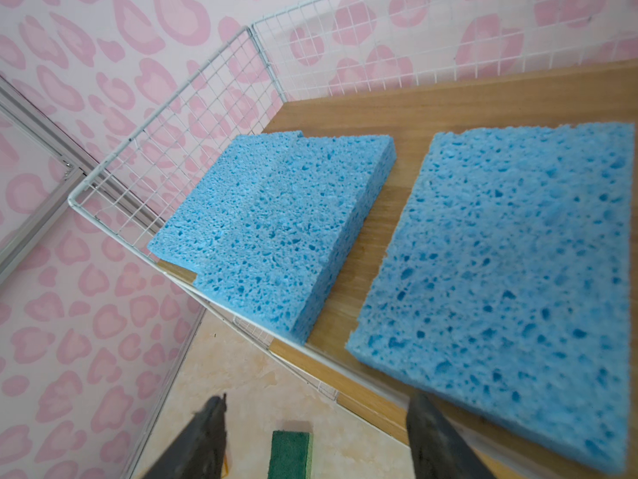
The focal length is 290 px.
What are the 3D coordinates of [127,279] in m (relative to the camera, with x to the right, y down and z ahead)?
(-0.459, 0.090, 0.685)

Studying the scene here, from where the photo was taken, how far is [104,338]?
0.637m

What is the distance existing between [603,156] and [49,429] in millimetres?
855

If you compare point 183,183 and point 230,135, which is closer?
point 230,135

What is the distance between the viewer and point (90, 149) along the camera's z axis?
58.2 centimetres

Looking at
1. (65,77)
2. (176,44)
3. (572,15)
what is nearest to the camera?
(572,15)

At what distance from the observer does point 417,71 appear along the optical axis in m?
0.333

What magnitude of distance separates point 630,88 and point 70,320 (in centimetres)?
82.5

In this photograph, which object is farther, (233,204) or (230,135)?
(230,135)

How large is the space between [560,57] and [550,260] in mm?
301

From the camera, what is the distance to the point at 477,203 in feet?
0.403

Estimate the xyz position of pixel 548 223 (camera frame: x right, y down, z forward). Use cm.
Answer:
(8.3, -0.5, 10.6)

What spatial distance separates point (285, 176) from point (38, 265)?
63.1 centimetres

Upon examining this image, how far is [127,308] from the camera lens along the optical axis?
683mm

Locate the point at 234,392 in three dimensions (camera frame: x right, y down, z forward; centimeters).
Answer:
(-18.0, 30.4, 60.7)

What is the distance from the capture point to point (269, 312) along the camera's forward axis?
13.2 centimetres

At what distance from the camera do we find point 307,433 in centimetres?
48.6

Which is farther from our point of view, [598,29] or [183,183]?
[183,183]

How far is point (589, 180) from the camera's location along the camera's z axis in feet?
0.359

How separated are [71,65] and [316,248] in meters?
0.547

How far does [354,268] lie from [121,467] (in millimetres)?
847

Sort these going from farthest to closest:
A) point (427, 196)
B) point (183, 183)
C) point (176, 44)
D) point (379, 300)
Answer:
point (183, 183), point (176, 44), point (427, 196), point (379, 300)

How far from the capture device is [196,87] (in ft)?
1.386
